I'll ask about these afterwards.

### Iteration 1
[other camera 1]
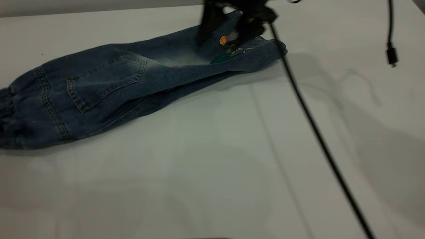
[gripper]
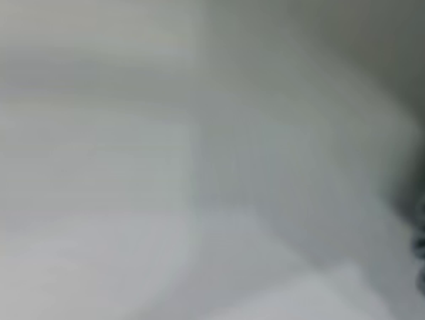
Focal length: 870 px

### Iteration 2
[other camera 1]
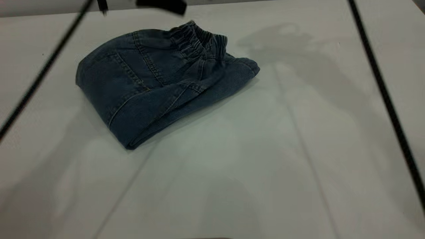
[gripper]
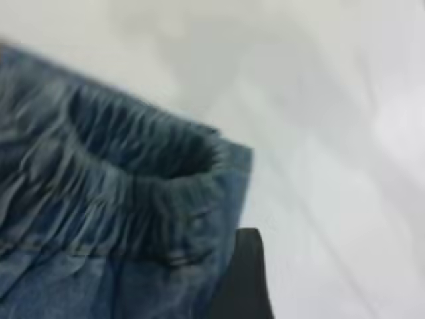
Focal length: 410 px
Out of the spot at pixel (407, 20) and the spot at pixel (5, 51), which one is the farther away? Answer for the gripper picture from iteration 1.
spot at pixel (407, 20)

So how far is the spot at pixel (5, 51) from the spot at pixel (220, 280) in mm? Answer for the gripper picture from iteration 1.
51

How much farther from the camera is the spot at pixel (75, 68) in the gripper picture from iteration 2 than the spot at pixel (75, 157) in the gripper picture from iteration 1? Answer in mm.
80

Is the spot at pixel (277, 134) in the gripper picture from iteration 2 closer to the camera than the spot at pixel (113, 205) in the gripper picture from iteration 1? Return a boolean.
False

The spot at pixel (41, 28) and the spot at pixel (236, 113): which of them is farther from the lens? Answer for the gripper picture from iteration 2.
spot at pixel (236, 113)

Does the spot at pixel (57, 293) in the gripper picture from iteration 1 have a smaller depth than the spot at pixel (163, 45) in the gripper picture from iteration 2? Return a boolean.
True

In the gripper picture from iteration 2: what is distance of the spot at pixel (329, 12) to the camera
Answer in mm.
285

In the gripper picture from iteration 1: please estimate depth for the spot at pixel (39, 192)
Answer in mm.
111

